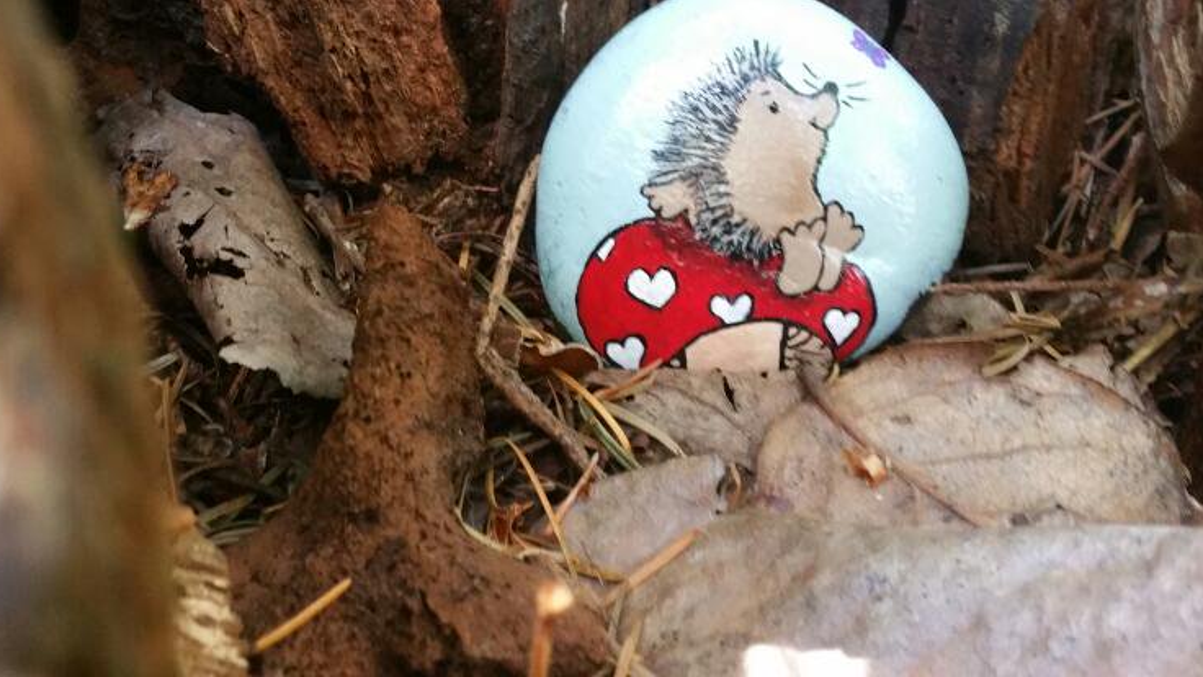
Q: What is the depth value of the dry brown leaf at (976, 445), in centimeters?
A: Estimated at 25.8 cm.
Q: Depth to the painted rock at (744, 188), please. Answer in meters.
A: Close to 0.277 m.
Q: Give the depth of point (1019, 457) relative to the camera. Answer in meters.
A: 0.256 m.
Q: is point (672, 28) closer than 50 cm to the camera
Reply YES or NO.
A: YES.
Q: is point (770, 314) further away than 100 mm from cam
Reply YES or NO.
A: YES.
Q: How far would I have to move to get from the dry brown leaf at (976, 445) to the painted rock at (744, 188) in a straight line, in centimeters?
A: Approximately 5.0 cm.
